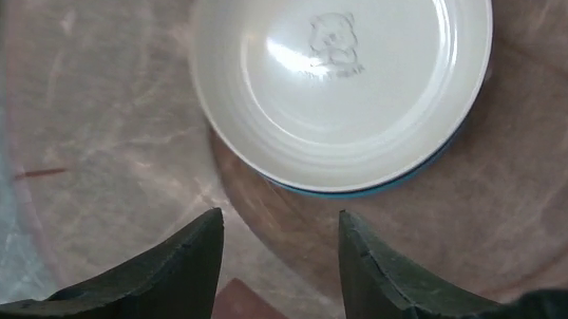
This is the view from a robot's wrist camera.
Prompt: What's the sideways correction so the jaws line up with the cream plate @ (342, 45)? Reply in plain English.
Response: Probably 3.8 centimeters to the right.

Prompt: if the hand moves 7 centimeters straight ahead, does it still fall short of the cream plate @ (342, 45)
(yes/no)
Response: yes

